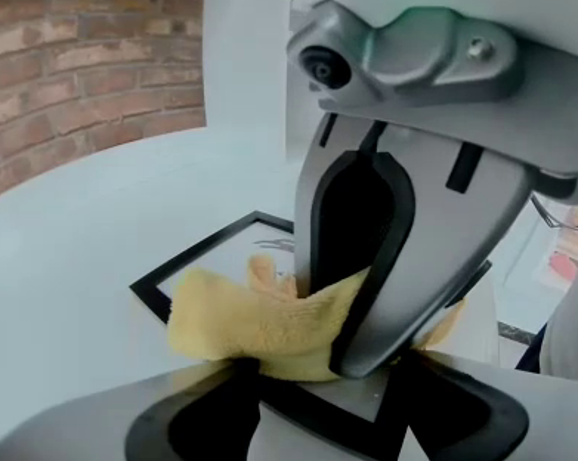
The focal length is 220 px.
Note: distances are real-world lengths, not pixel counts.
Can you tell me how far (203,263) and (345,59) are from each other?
6.92 inches

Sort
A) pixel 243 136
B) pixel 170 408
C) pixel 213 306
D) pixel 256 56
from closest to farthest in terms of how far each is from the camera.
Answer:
pixel 170 408
pixel 213 306
pixel 256 56
pixel 243 136

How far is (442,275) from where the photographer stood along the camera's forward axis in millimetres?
62

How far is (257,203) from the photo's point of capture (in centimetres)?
30.3

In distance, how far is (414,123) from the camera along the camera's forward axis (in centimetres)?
6.9

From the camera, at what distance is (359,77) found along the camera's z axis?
0.243ft

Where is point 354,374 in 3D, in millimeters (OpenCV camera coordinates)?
(30, 71, 93)

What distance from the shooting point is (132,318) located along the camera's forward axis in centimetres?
14.4

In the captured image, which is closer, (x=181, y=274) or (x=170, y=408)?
(x=170, y=408)

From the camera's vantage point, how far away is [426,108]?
0.207 feet

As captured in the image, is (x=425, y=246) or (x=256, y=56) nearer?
(x=425, y=246)

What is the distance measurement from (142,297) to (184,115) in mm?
538

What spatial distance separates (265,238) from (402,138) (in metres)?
0.163

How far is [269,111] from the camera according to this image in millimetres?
395

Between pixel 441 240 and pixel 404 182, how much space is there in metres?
0.026

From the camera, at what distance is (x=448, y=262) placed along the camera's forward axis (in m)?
0.060

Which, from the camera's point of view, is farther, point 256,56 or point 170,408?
point 256,56

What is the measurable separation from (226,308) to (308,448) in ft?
0.249

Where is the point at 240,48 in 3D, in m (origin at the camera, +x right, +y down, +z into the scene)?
(-0.104, -0.349, 0.371)

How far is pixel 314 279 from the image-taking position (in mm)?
115

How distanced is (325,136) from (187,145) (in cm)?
46.9

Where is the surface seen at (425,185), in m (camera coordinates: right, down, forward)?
(0.047, -0.017, 0.068)

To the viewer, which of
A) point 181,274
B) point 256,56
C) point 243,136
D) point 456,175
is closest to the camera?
point 456,175
